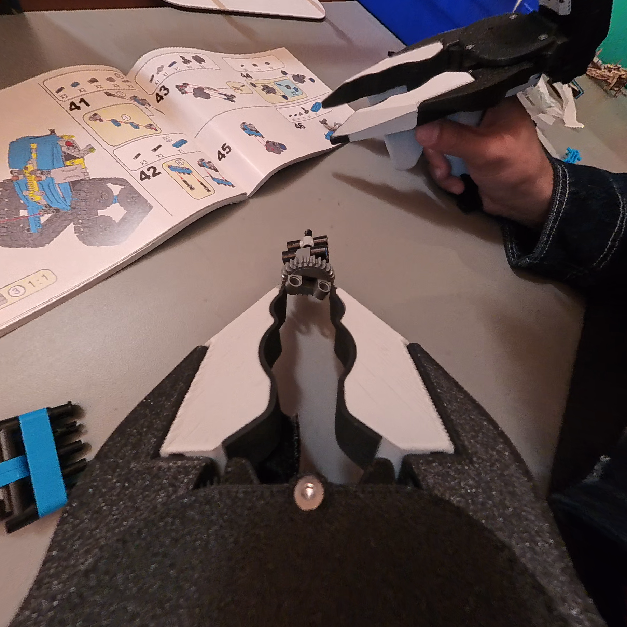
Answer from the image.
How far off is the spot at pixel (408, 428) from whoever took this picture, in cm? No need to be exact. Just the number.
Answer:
7
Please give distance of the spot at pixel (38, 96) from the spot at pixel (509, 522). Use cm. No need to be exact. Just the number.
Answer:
29
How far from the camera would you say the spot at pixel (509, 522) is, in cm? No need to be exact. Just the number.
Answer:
5
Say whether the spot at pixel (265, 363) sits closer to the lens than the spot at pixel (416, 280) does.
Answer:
yes
